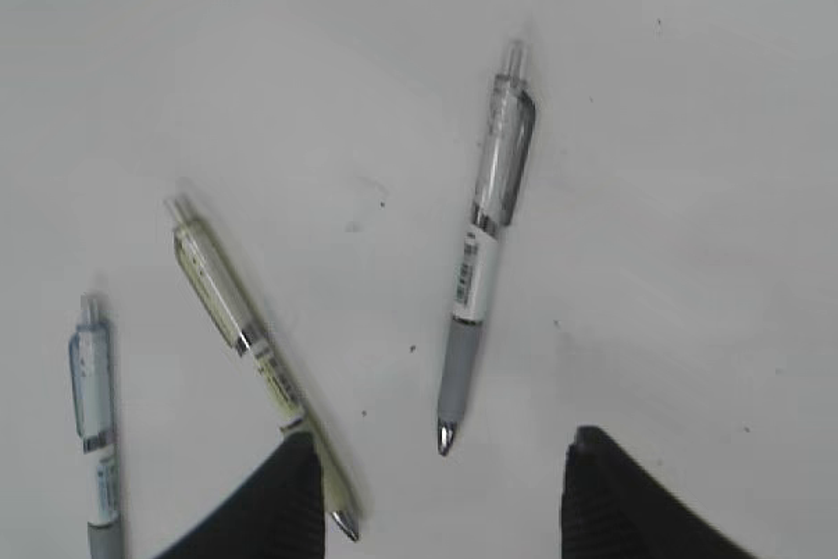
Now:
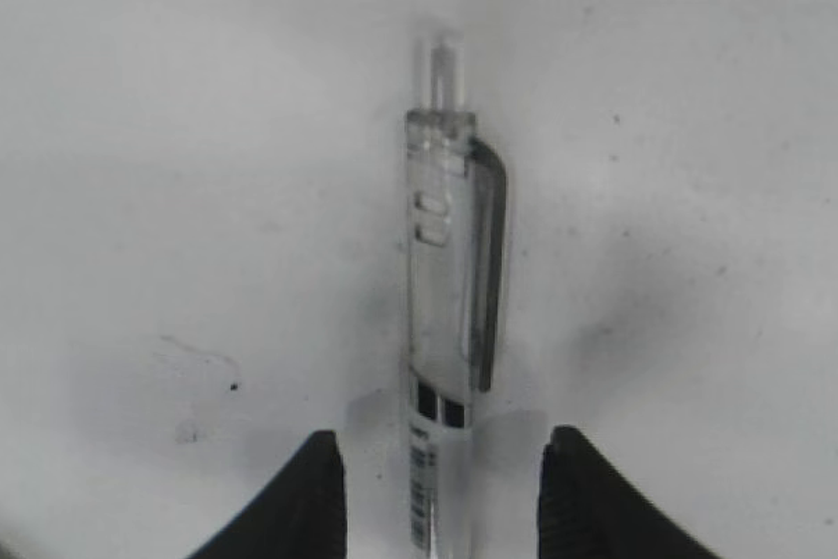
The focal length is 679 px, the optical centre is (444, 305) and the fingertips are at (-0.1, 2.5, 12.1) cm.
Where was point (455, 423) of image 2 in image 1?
[491, 234]
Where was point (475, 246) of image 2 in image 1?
[516, 145]
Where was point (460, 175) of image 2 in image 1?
[515, 107]
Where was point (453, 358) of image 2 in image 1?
[496, 199]
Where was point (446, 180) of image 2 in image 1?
[509, 107]
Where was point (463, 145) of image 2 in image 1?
[518, 92]
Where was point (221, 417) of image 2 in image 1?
[372, 220]
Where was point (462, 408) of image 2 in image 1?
[495, 227]
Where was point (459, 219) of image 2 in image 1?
[511, 127]
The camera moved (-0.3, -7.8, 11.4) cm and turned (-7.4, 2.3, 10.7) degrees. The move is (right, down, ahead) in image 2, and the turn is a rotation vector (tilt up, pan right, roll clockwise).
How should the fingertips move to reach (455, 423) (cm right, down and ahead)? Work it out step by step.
Same point in image 1: (491, 234)
Lens distortion: small
With the camera's turn undone = (491, 234) rotated by (7.4, -2.3, -10.7) degrees = (442, 139)
Disparity in y = 139 - 423 = -284 px
Pixels from centre = 139 - 305 = -166 px
Depth = (focal length * move down - pixels from centre * move ahead) / disparity = (679 * (-7.8) - (-166) * 11.4) / (-284) = (-5296.2 - (-1892.4)) / (-284) = -3403.8 / (-284) = 12.0 cm
Right of the camera = (x - centre x) * depth / focal length = (455 - 444) * 12.0 / 679 = 0.2 cm
Down from the camera = (y - centre y) * depth / focal length = (423 - 305) * 12.0 / 679 = 2.1 cm
From the fingertips = (right, down, depth) - fingertips = (0.2, 2.1, 12.0) - (-0.1, 2.5, 12.1) = (0.3, -0.4, -0.1) cm
Between the fingers? yes
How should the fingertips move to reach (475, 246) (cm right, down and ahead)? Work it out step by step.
Same point in image 1: (516, 145)
Lens distortion: small
With the camera's turn undone = (516, 145) rotated by (7.4, -2.3, -10.7) degrees = (451, 41)
Disparity in y = 41 - 246 = -205 px
Pixels from centre = 41 - 305 = -264 px
Depth = (focal length * move down - pixels from centre * move ahead) / disparity = (679 * (-7.8) - (-264) * 11.4) / (-205) = (-5296.2 - (-3009.6)) / (-205) = -2286.6 / (-205) = 11.2 cm
Right of the camera = (x - centre x) * depth / focal length = (475 - 444) * 11.2 / 679 = 0.5 cm
Down from the camera = (y - centre y) * depth / focal length = (246 - 305) * 11.2 / 679 = -1.0 cm
From the fingertips = (right, down, depth) - fingertips = (0.5, -1.0, 11.2) - (-0.1, 2.5, 12.1) = (0.6, -3.5, -0.9) cm
Between the fingers? no
